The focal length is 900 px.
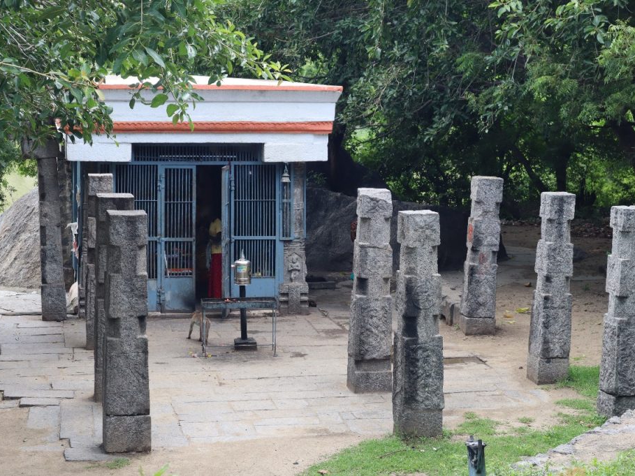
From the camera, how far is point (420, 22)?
15.4 m

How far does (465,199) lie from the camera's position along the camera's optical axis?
85.0 feet

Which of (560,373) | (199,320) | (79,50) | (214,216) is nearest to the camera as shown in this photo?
(79,50)

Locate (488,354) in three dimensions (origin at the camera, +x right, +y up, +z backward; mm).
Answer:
(2308, -1569, -12140)

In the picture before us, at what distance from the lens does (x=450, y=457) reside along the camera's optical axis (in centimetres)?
771

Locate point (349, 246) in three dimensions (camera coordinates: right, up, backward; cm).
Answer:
(66, -18, -1857)

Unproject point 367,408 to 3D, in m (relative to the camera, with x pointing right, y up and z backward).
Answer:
(0.53, -1.81, -9.52)

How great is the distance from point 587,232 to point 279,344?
1305 cm

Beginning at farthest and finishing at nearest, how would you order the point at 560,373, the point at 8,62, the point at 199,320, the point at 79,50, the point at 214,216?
the point at 214,216 → the point at 199,320 → the point at 560,373 → the point at 79,50 → the point at 8,62

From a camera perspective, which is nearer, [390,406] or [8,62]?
[8,62]

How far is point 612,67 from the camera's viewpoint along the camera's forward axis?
12.2 metres

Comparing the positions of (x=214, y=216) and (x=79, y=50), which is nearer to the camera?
(x=79, y=50)

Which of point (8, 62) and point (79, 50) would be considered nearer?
point (8, 62)

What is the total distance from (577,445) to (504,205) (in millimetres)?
20182

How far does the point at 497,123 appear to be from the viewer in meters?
21.9

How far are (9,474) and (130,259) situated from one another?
2.07 m

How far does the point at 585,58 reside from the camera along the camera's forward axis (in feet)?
44.4

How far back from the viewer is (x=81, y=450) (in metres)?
8.04

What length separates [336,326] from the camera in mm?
14091

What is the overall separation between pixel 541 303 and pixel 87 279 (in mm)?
5527

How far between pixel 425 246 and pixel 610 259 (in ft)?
6.47

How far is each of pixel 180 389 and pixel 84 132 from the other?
127 inches

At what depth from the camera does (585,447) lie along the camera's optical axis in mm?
6882
